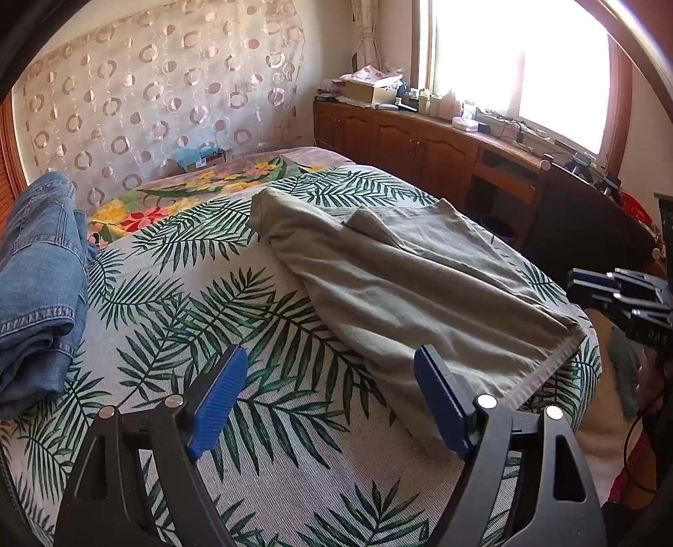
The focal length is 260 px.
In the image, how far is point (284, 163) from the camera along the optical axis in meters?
1.156

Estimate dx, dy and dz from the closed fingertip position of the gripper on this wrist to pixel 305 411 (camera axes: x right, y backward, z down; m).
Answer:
(-0.015, -0.012, 0.042)

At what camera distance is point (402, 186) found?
0.369 metres

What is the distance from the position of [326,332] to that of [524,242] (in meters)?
0.809

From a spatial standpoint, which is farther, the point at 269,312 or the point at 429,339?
the point at 269,312

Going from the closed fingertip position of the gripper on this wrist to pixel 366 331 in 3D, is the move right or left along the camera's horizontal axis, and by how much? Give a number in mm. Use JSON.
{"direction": "right", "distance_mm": 24}

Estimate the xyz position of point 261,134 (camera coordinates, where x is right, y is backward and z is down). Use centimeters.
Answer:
(-52.7, -171.0, -113.9)

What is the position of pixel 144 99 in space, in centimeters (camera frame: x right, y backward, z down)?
(-125.0, -107.0, -124.2)

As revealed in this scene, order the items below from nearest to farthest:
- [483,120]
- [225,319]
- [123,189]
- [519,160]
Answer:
1. [225,319]
2. [519,160]
3. [483,120]
4. [123,189]

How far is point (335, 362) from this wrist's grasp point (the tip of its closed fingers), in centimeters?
4.1

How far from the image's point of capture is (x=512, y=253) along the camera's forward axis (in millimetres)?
253

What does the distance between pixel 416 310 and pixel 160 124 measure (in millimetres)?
1994

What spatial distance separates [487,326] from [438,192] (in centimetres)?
134.1

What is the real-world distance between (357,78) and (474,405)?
6.499 feet

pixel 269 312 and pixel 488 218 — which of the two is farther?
pixel 488 218

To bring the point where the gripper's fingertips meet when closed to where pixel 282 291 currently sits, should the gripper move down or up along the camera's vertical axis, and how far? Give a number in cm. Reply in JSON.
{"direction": "up", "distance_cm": 2.8}

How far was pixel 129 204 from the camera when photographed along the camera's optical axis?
2.758 feet

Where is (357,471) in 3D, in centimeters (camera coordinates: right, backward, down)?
(1.5, -11.5, 10.4)

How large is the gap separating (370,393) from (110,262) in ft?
1.099

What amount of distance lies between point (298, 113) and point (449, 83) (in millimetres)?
1193

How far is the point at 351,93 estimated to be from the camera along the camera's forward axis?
4.886 feet

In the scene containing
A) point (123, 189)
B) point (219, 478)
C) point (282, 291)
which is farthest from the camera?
point (123, 189)

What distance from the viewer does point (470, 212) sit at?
124.5cm

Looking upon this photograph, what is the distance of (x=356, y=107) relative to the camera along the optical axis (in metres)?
1.473

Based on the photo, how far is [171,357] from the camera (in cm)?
16.3

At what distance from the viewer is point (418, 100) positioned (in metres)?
1.367

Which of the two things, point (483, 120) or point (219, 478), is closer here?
point (219, 478)
